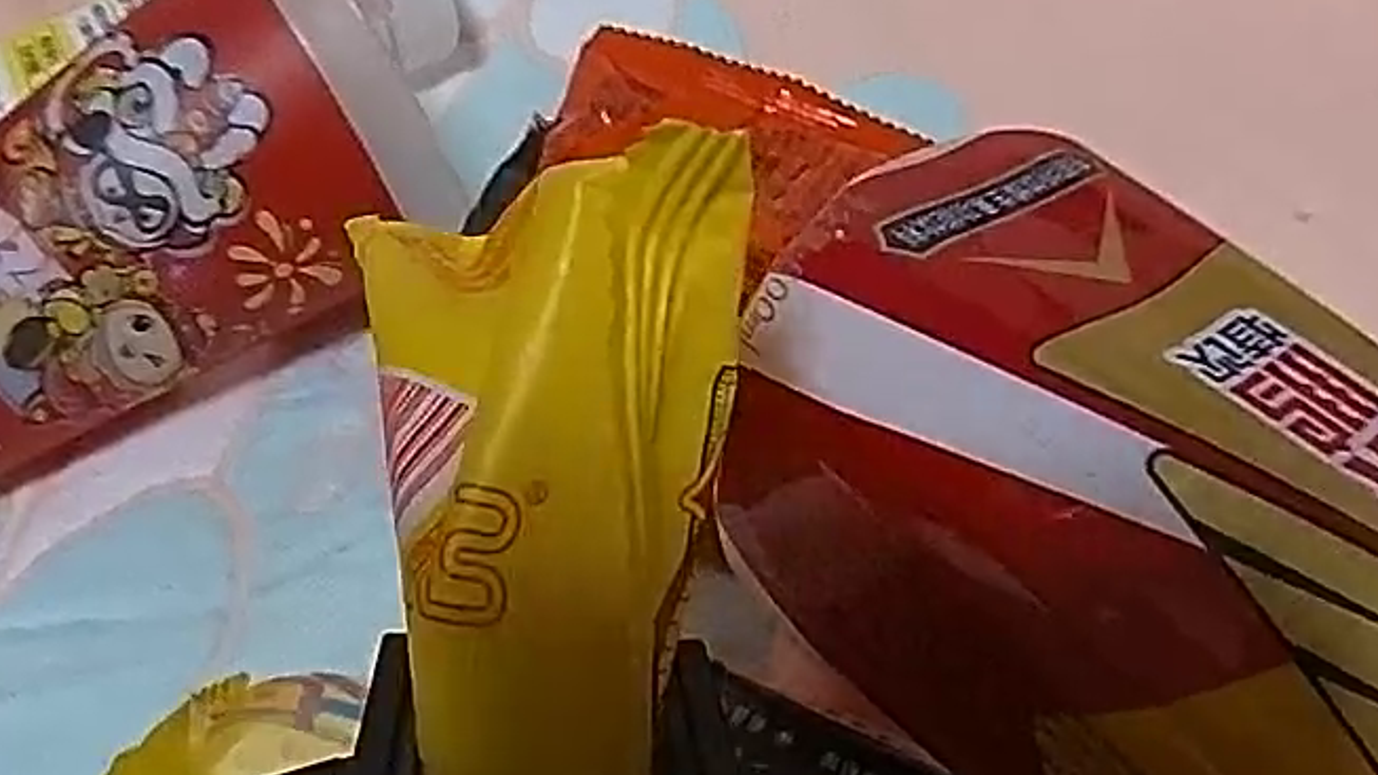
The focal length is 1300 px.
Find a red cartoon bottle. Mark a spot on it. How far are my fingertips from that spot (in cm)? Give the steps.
Where the fingertips would meet: pixel (537, 706), depth ≈ 12.9 cm
Red cartoon bottle: pixel (138, 235), depth ≈ 22.6 cm
Forward = object depth - fingertip depth = 22.6 - 12.9 = 9.7 cm
Right of the fingertips ≈ -7.1 cm
Down from the fingertips ≈ -5.7 cm
Straight-line distance = sqrt(forward^2 + right^2 + down^2) = sqrt(9.7^2 + (-7.1)^2 + (-5.7)^2) = 13.3 cm
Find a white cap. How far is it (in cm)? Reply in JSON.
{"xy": [420, 5], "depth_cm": 35.1}
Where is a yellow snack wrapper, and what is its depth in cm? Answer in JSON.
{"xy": [560, 349], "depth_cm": 10.3}
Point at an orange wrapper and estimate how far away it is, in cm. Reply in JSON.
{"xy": [632, 81], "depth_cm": 26.1}
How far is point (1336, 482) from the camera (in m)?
0.108
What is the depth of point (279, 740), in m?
0.142
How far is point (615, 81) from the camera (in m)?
0.262
